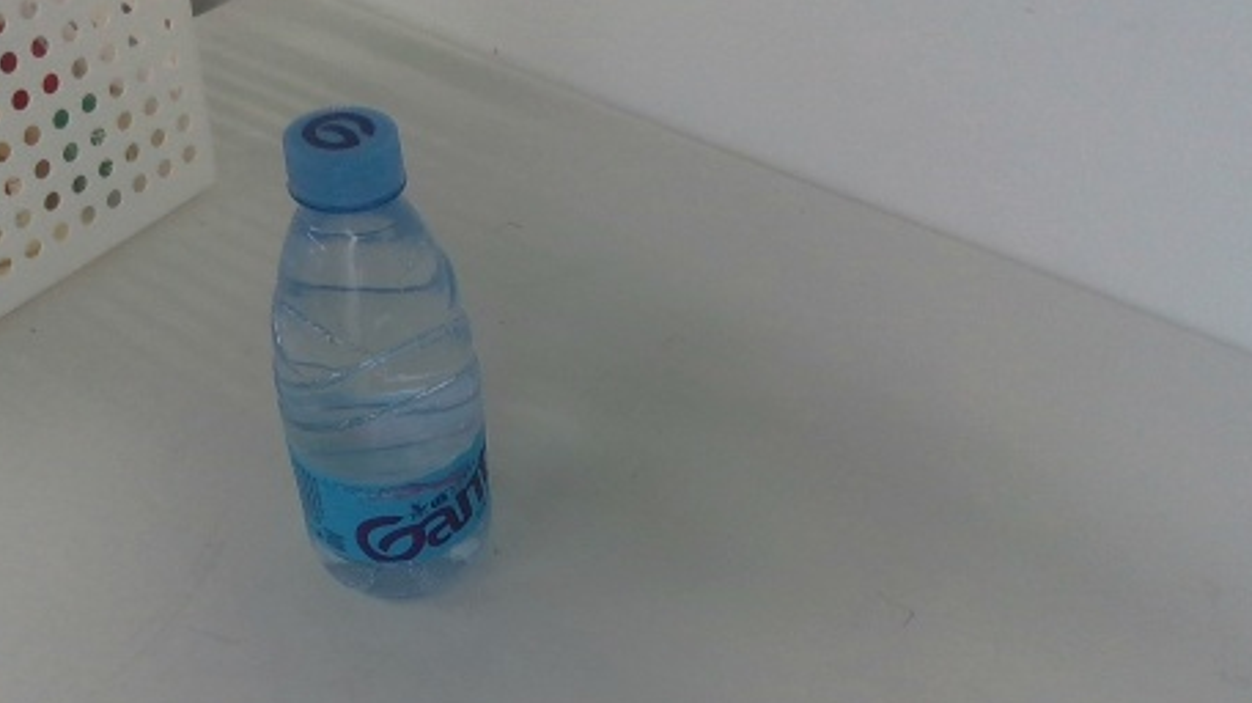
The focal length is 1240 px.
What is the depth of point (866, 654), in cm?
40.6
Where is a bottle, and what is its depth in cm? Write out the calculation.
Location: (383, 366)
Endpoints: (272, 368), (470, 337)
Apparent size = sqrt((470 - 272)**2 + (368 - 337)**2) = 200 px
True size ~ 6.0 cm
Distance = focal length * true size / apparent size = 1240 * 6.0 / 200 = 37.2 cm
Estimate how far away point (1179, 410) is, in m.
0.484
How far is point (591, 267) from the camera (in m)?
0.558
